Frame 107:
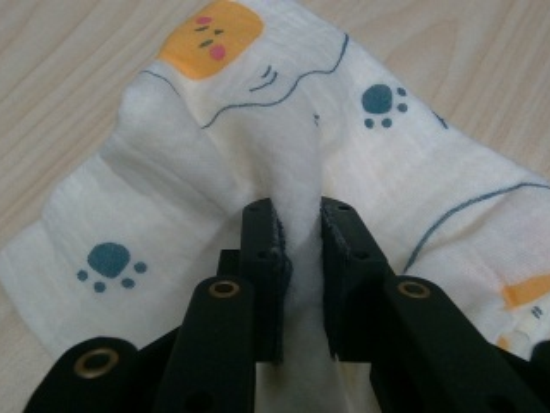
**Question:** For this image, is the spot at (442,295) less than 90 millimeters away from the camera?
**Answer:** Yes

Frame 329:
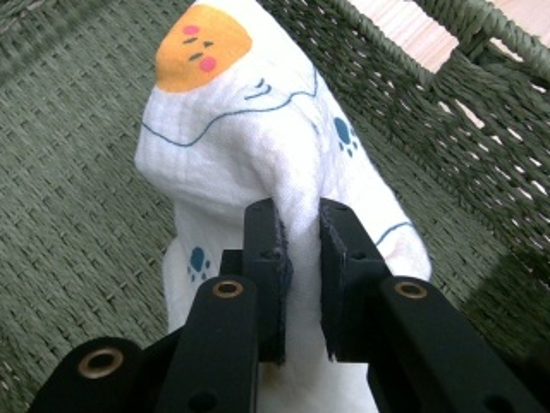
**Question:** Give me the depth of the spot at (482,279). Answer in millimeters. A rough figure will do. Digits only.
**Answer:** 218

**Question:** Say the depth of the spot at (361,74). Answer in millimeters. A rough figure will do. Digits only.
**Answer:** 206

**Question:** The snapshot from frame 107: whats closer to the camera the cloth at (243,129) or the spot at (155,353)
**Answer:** spot at (155,353)

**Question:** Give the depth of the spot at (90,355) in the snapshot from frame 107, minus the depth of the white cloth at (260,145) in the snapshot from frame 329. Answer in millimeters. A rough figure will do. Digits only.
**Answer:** -45

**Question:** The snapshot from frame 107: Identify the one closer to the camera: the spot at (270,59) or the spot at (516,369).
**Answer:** spot at (516,369)

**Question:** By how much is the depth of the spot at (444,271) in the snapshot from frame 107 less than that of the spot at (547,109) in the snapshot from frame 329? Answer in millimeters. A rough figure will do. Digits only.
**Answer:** 43

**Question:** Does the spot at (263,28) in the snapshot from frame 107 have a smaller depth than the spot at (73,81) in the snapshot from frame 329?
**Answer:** Yes

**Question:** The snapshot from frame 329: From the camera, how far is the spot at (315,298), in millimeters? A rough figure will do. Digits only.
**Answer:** 95

